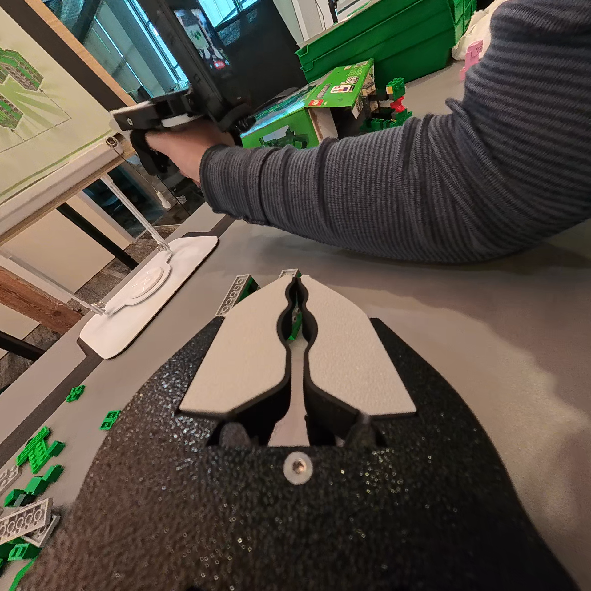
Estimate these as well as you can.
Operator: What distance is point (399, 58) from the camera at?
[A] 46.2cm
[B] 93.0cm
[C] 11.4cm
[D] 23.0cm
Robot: A
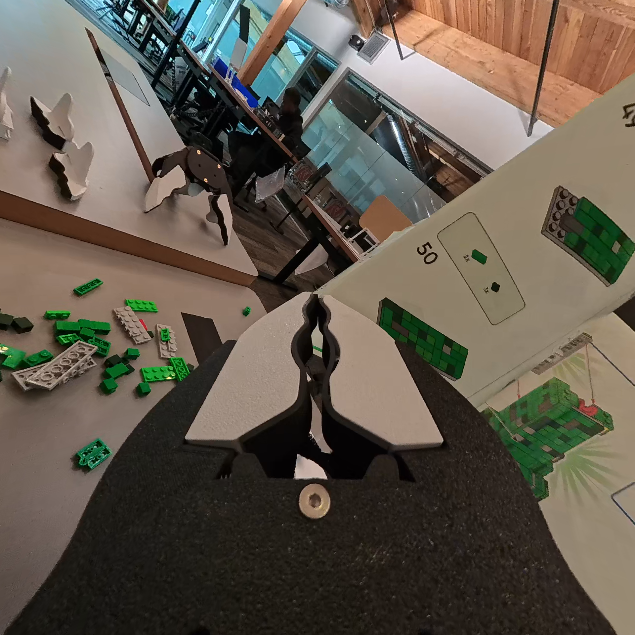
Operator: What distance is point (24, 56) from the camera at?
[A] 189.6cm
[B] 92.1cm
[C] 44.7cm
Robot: C
